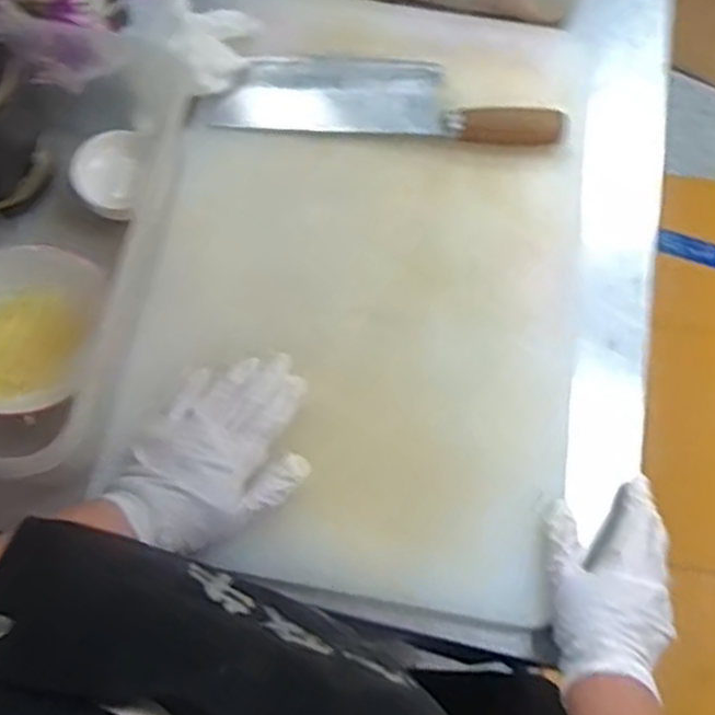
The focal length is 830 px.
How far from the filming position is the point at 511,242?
2.278 ft

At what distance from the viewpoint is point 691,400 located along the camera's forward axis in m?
1.430

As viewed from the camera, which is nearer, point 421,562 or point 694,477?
point 421,562

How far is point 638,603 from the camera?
22.25 inches

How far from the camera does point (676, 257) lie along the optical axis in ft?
5.225

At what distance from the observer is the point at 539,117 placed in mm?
714

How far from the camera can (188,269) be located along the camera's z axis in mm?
647

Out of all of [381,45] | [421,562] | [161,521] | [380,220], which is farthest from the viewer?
[381,45]

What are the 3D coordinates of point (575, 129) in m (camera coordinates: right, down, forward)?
(0.192, -0.201, 0.739)

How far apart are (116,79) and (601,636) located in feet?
1.867

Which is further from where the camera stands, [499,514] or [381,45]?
[381,45]

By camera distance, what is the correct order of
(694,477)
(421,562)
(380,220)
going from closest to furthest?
(421,562), (380,220), (694,477)

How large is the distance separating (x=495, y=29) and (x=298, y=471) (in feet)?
1.542

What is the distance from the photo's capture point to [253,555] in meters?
0.580

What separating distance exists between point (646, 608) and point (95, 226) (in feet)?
1.670

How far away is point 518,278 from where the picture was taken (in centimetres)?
68.7

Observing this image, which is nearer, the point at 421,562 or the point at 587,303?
the point at 421,562

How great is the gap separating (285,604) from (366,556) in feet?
0.653

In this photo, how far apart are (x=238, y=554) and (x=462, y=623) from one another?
0.165 metres

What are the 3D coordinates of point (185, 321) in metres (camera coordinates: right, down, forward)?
(-0.132, -0.028, 0.634)

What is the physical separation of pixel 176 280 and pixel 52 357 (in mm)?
110

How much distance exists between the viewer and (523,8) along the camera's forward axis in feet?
2.606

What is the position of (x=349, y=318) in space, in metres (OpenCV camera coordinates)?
(-0.006, -0.031, 0.652)
